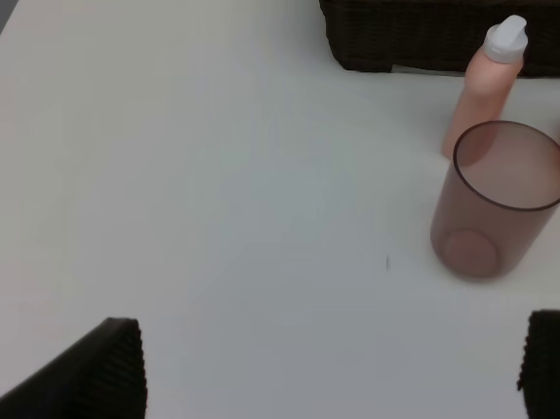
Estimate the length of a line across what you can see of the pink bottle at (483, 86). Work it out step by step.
Actual span ≈ 3.2 cm
Edges: (465, 78), (506, 97)
Span in the image = √((506 - 465)² + (97 - 78)²) = 45 px
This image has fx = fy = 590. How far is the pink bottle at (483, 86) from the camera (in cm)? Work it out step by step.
Distance = focal length × actual span / span in the image = 590 × 3.2 / 45 = 42.0 cm
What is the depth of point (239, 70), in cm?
52.0
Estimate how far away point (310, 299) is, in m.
0.397
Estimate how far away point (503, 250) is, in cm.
36.7
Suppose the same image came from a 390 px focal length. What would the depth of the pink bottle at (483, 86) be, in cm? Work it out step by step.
Distance = focal length × actual span / span in the image = 390 × 3.2 / 45 = 27.7 cm
